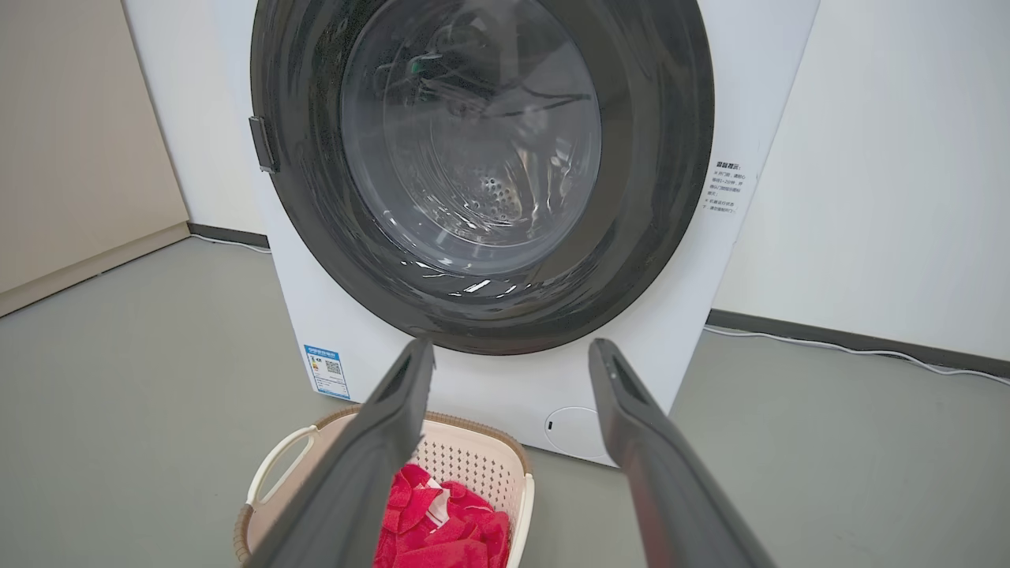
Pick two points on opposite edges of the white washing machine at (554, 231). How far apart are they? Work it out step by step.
Physical size ≈ 56.2 cm
Opposite edges: (268, 231), (738, 231)
Size in pixels = 738 - 268 = 470 px
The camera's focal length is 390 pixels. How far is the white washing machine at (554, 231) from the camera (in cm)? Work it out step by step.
Distance from the camera = focal length * physical size / size in pixels = 390 * 56.2 / 470 = 46.6 cm
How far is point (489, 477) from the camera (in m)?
0.500
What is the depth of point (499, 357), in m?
0.517
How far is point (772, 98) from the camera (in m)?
0.311
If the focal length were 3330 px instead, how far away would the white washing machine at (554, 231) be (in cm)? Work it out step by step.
Distance from the camera = focal length * physical size / size in pixels = 3330 * 56.2 / 470 = 398.2 cm
